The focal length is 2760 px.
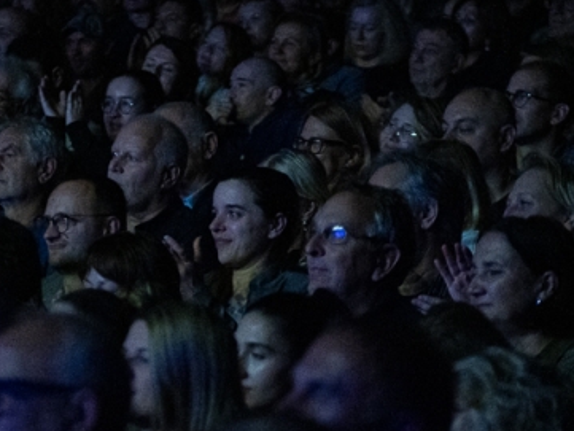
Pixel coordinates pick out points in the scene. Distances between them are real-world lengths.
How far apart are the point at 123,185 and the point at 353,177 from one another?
2.99 ft

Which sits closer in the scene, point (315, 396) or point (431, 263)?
point (315, 396)

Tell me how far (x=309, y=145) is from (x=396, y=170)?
196 centimetres

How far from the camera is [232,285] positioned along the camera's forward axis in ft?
29.5

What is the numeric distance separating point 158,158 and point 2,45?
399cm

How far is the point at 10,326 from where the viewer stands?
563cm

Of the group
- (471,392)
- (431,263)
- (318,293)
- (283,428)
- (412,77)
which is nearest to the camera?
(283,428)

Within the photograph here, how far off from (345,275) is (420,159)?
114 cm

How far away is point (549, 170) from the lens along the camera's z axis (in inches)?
332

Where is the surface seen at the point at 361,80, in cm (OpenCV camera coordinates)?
(35, -63, 1280)

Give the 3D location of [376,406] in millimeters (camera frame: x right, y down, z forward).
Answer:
(165, 353, 5108)

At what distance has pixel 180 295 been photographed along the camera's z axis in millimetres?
7994

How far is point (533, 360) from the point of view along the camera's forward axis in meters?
5.72

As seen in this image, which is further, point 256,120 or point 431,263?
point 256,120

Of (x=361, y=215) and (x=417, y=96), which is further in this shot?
(x=417, y=96)

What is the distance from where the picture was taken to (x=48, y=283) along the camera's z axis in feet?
30.6

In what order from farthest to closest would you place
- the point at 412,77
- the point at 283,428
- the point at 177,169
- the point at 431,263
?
the point at 412,77, the point at 177,169, the point at 431,263, the point at 283,428

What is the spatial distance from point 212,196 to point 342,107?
3.45 ft

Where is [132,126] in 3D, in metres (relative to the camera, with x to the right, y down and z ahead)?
(-0.58, -0.33, 10.37)

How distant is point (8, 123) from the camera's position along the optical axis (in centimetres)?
1091

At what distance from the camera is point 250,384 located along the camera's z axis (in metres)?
6.40

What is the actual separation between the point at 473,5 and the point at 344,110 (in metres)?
2.43

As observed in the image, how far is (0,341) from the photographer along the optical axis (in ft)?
18.0
